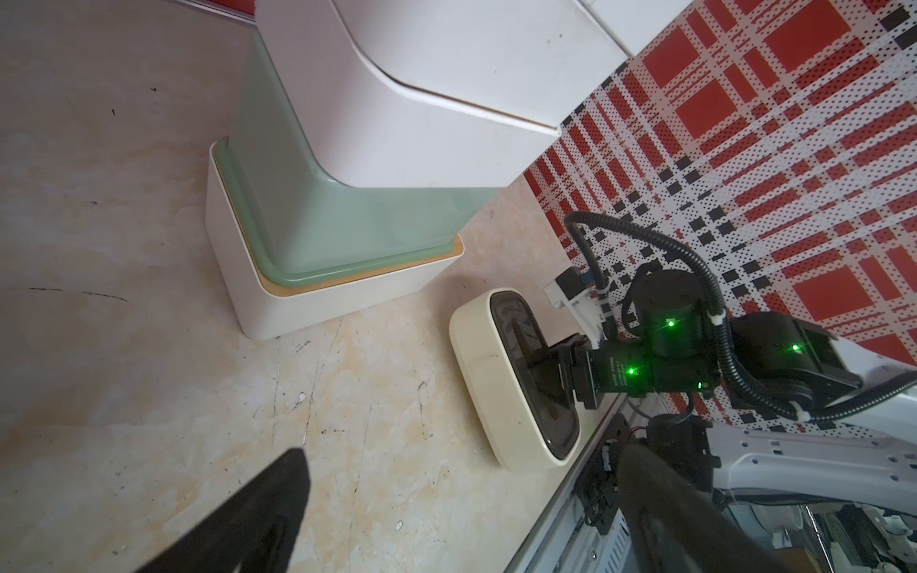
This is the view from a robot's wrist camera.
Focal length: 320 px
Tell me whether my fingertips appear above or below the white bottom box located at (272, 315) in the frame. below
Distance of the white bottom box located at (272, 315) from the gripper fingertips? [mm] 212 millimeters
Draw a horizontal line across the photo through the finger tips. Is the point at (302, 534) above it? no
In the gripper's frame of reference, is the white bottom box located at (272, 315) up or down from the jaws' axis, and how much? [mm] down by 44 millimeters
